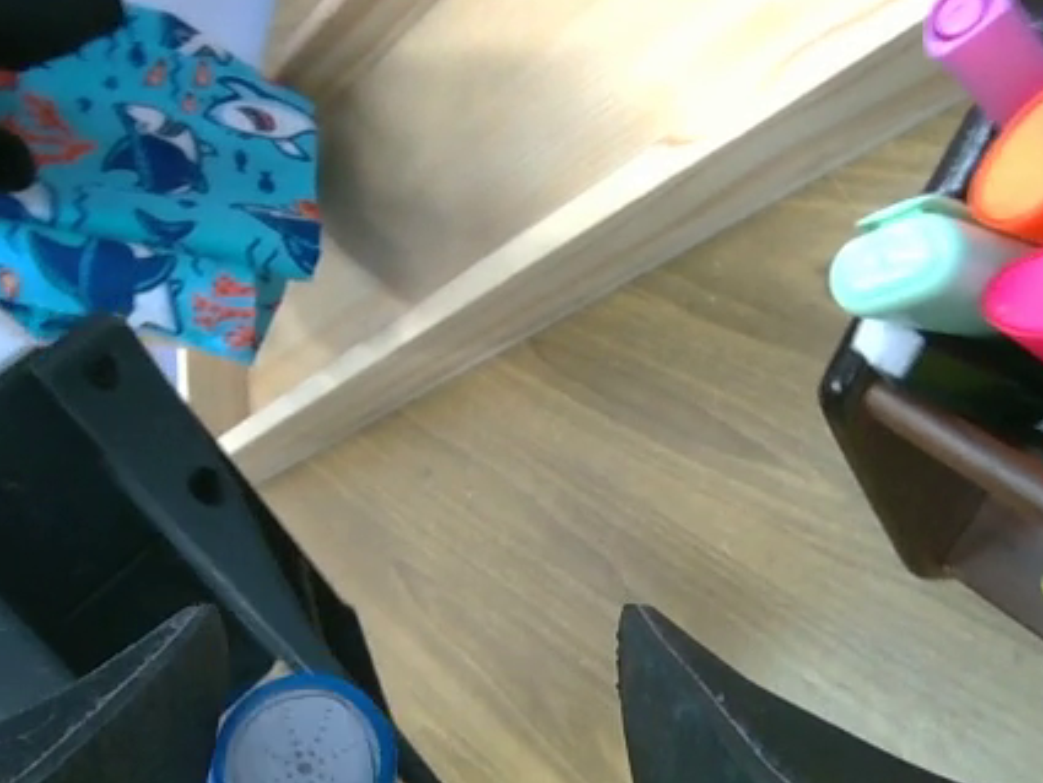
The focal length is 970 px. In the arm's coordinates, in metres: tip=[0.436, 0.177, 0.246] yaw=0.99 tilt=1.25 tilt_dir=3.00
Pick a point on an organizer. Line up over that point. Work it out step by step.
Organizer: pixel (977, 531)
Going straight down, the gripper lands at: (1037, 630)
Offset right in the image ≈ 0.005 m (measured in the arm's xy plane; from this camera angle, the point appears left of the landing spot)
Offset up in the image ≈ 0.026 m
Image right, in the arm's axes = (cos(yaw), sin(yaw)) = (cos(0.99), sin(0.99)) = (0.549, 0.836)
Image up, in the arm's axes = (-sin(yaw), cos(yaw)) = (-0.836, 0.549)
Move = offset right × image right + offset up × image up = 0.005 × (0.549, 0.836) + 0.026 × (-0.836, 0.549) = (-0.019, 0.018) m
New position = tip + move = (0.436, 0.177) + (-0.019, 0.018) = (0.417, 0.195) m
Length of the move = √((-0.019)² + 0.018²) = 0.026 m
Lined up before the move (within 0.02 m)? 0.026 ≥ 0.02, so no
